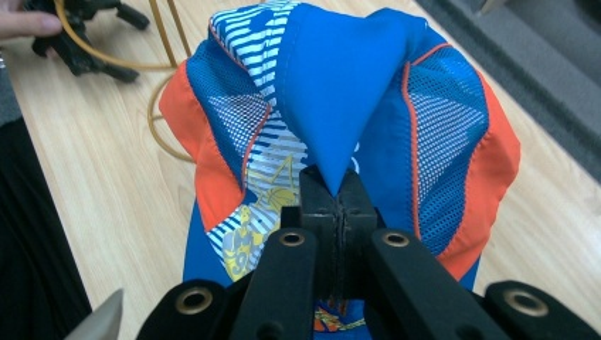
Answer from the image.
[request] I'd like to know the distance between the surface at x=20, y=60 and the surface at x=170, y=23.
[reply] Approximately 0.207 m.
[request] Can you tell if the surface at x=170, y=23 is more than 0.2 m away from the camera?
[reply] yes
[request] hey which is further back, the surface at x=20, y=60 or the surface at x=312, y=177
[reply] It would be the surface at x=20, y=60.
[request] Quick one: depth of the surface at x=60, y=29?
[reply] It's 0.346 m away.
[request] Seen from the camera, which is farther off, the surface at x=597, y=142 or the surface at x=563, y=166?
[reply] The more distant is the surface at x=597, y=142.
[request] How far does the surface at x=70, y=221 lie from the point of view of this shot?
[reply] Close to 0.345 m.
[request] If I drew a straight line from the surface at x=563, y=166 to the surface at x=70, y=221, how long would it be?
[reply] Best guess: 0.619 m.
